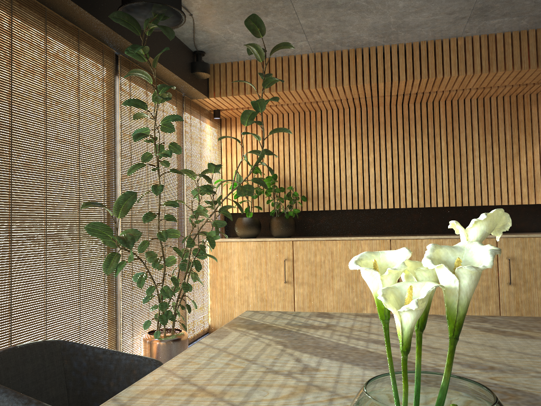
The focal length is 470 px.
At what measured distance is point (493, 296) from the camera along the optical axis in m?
5.53

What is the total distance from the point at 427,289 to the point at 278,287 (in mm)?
5512

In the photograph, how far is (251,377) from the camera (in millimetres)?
1622

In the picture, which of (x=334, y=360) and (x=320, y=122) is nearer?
(x=334, y=360)

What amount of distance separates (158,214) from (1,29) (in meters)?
1.83

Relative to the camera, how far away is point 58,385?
2201 mm

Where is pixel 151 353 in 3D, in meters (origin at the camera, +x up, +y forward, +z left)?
(-1.39, 4.34, 1.10)

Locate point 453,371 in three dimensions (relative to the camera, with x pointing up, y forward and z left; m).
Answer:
(-0.59, 1.64, -0.64)

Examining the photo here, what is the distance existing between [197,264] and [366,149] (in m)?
3.23

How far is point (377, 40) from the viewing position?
207 inches

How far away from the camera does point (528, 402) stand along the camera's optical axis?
52.9 inches

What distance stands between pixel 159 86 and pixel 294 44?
2047 mm

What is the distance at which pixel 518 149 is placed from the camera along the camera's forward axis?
6083 mm

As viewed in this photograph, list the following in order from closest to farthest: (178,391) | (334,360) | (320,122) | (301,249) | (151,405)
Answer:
1. (151,405)
2. (178,391)
3. (334,360)
4. (301,249)
5. (320,122)

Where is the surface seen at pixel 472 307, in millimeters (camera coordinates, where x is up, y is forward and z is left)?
(-1242, 5577, -2405)

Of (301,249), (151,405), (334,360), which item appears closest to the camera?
(151,405)

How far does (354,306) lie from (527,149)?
3.02 m

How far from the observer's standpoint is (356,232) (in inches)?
265

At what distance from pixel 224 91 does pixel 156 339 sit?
3088 millimetres

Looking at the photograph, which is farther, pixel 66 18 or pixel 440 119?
pixel 440 119

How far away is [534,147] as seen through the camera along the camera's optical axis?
19.8 feet

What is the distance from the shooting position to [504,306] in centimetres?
550

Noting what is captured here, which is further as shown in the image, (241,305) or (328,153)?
(328,153)
